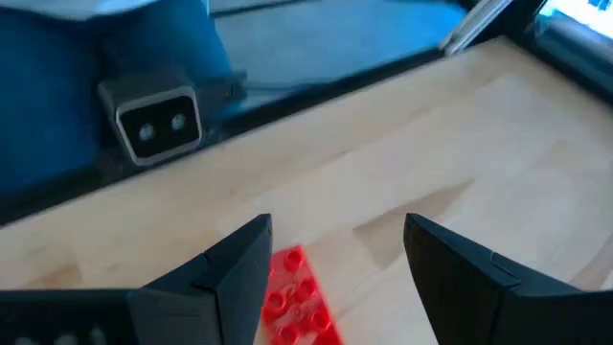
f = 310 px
To line the gripper up with the orange-red studded block in its own frame, it must move 58mm down.
The fingertips would draw level with the orange-red studded block after a forward move of 16mm.
To line the gripper up with the orange-red studded block, it needs to move 17mm to the left.
